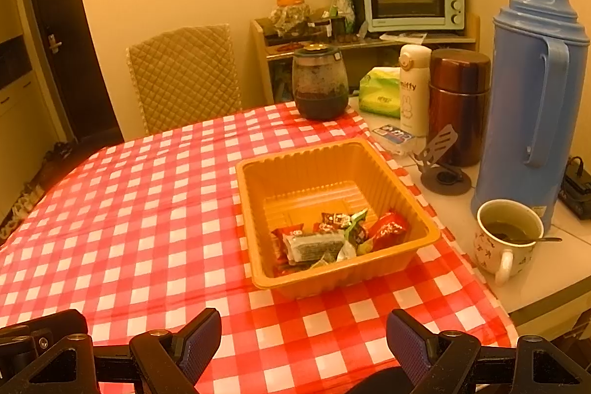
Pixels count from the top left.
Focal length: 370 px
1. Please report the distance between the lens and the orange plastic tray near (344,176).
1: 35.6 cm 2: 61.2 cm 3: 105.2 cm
2
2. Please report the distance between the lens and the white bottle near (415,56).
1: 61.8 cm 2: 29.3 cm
1
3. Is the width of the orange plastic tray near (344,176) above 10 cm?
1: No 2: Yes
2
